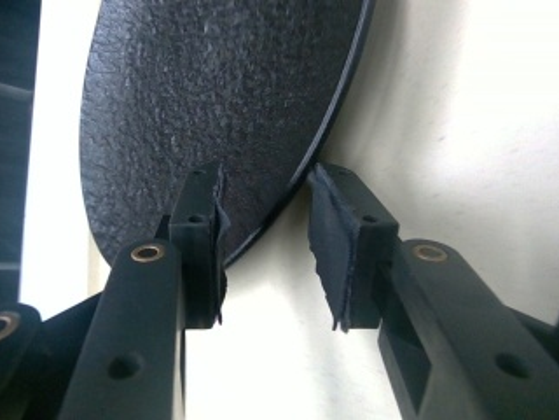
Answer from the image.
Q1. Please report the distance between the lens and the plate at (222, 97).
A1. 0.172 m

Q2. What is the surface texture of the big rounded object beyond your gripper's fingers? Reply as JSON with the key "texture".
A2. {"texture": "bumpy"}

Q3. How far back from the lens is pixel (203, 382)?
A3. 0.169 m

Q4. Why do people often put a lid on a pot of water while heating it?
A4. A lid traps heat and steam, so the water boils sooner.

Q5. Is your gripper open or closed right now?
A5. My gripper is open, with a gap between its two fingers.

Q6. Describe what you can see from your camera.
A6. Two dark gripper fingers reach in from the bottom of the view, with a large black object with a curved edge just beyond them. It is resting on a pale, off-white surface. There is also a dark area along the left edge of the view.

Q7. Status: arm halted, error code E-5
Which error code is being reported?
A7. Error code E-5

